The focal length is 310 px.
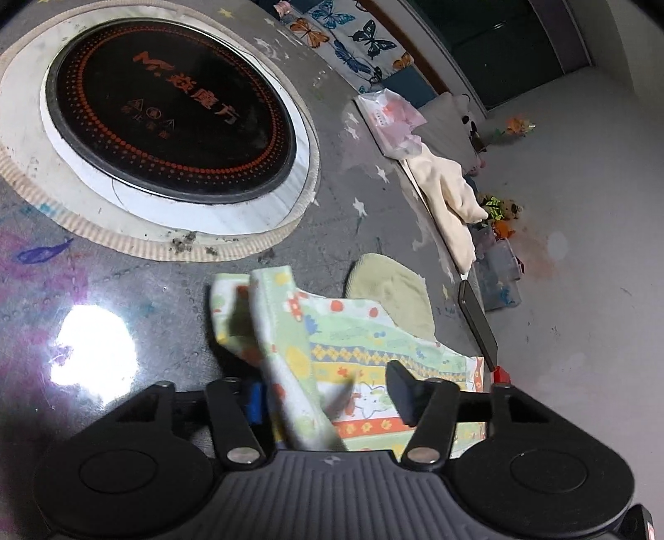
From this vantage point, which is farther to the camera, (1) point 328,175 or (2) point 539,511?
(1) point 328,175

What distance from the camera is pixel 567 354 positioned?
48.45 inches

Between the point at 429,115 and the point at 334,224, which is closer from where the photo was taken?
the point at 334,224

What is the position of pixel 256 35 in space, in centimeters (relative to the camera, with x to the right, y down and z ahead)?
(-10.2, -33.7, 29.2)

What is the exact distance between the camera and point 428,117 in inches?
62.95

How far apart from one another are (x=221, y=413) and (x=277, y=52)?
1.404 feet

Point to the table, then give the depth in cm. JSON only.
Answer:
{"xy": [166, 291], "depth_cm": 13.8}

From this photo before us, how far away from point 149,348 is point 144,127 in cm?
14.2

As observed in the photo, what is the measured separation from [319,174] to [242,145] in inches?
3.36

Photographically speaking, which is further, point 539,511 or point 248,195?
point 248,195

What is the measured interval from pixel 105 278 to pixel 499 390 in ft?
0.544

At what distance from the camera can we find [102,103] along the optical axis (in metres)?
0.129

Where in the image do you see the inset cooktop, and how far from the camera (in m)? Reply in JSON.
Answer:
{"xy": [166, 112], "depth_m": 0.169}

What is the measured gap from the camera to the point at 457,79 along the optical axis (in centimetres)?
197.2

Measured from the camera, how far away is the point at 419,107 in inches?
65.06

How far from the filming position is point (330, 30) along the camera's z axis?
1.191 meters

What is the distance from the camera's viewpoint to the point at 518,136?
6.444 feet

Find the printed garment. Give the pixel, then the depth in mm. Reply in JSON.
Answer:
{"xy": [365, 353], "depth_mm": 192}

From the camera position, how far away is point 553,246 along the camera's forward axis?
4.920ft

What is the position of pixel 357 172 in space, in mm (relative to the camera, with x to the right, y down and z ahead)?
(27, -141, 343)
